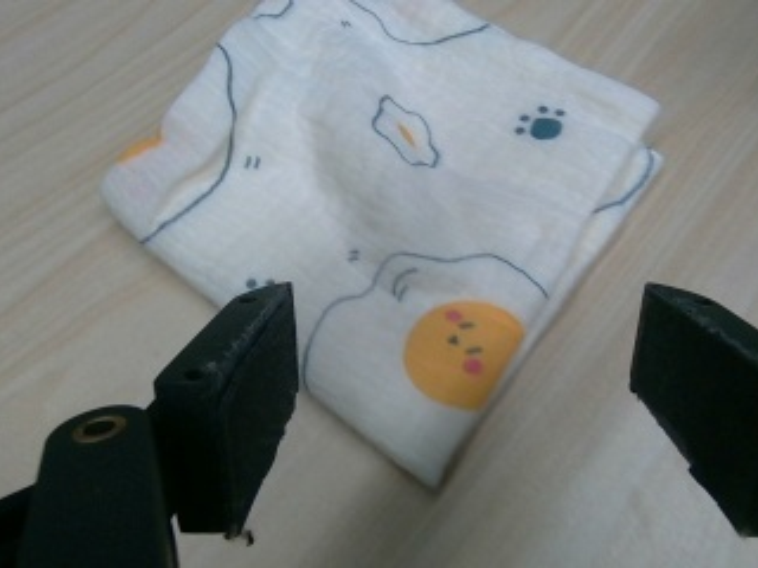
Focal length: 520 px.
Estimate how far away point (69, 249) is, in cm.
17.5
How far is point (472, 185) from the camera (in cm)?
17.2
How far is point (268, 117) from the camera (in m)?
0.178
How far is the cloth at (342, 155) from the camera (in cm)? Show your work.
True size ≈ 14.6 cm
Opposite edges: (208, 62), (559, 307)
Apparent size = sqrt((559 - 208)^2 + (307 - 62)^2) = 428 px
Distance = focal length * true size / apparent size = 520 * 14.6 / 428 = 17.7 cm
